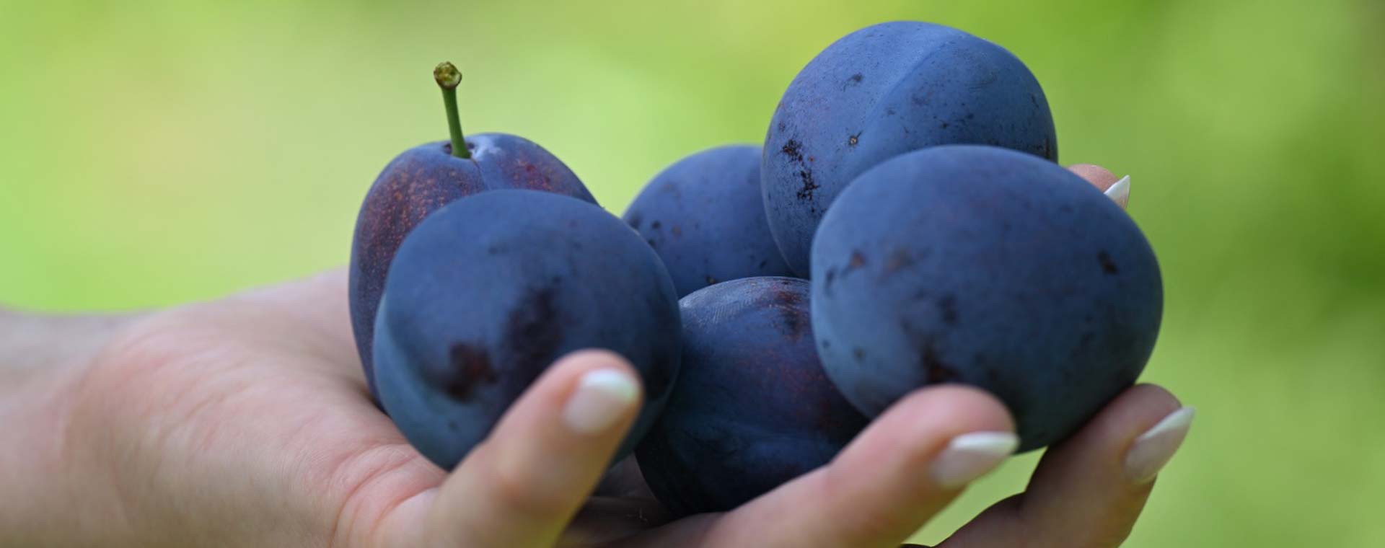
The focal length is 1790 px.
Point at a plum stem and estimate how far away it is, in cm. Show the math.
Location: (450, 102)
Edge pixels: (443, 61), (462, 158)
Span in the image = sqrt((462 - 443)**2 + (158 - 61)**2) = 99 px
Physical span ~ 1.5 cm
Distance from the camera = focal length * physical span / span in the image = 1790 * 1.5 / 99 = 27.1 cm
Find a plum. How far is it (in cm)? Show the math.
Location: (984, 287)
Edge pixels: (814, 257), (1158, 317)
Span in the image = sqrt((1158 - 814)**2 + (317 - 257)**2) = 349 px
Physical span ~ 4.0 cm
Distance from the camera = focal length * physical span / span in the image = 1790 * 4.0 / 349 = 20.5 cm
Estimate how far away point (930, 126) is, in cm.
24.3
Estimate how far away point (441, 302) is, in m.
0.21
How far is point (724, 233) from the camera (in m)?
0.29
